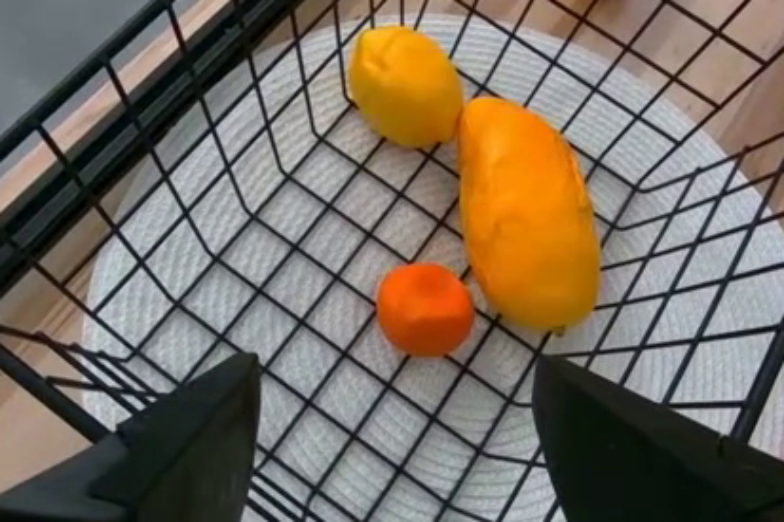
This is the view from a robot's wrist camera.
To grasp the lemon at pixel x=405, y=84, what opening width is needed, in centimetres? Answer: Approx. 6.0cm
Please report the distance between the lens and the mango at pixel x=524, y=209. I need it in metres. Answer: Approx. 0.263m
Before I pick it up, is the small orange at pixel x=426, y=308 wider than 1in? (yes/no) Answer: Yes
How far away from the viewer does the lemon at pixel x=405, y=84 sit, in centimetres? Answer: Approx. 29.7cm
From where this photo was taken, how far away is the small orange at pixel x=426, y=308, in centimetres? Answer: Approx. 26.5cm
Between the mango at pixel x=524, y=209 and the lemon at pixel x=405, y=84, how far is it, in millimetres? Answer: Approx. 87mm
